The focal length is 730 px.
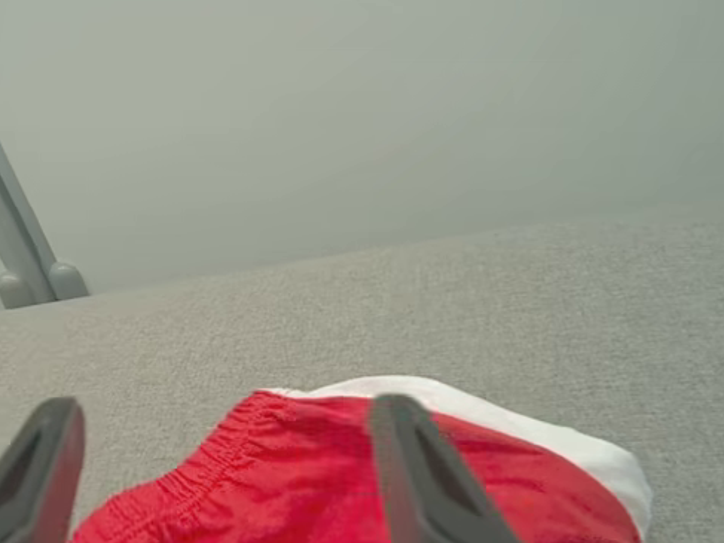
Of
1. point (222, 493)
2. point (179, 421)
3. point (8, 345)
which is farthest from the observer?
point (8, 345)

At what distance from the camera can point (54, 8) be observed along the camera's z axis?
647mm

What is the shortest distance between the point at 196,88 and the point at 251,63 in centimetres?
5.6

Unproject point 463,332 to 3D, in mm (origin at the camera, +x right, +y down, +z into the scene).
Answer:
(45, 29, 355)

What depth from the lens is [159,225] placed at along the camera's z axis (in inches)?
29.75

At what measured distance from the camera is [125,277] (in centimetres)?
79.0

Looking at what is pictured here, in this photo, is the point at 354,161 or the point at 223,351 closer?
the point at 223,351

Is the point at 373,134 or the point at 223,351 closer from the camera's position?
the point at 223,351

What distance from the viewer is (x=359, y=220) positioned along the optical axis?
0.746 metres

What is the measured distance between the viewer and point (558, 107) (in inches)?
26.99

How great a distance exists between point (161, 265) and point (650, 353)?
0.564 metres

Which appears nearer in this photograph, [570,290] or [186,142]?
[570,290]

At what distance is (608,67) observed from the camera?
66.7 cm

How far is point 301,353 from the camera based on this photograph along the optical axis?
360 millimetres

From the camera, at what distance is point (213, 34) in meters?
0.658

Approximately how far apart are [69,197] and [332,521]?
2.057 ft

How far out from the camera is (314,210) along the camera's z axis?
2.430 ft

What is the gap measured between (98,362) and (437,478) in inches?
12.95

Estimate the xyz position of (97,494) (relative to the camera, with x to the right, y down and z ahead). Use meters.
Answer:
(-0.109, 0.093, 0.286)

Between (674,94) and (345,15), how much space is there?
0.898 ft

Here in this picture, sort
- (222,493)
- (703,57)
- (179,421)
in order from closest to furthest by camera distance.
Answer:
1. (222,493)
2. (179,421)
3. (703,57)

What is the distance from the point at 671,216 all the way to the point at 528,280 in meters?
0.086

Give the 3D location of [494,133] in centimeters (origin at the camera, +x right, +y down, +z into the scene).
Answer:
(11.0, -11.8, 69.7)
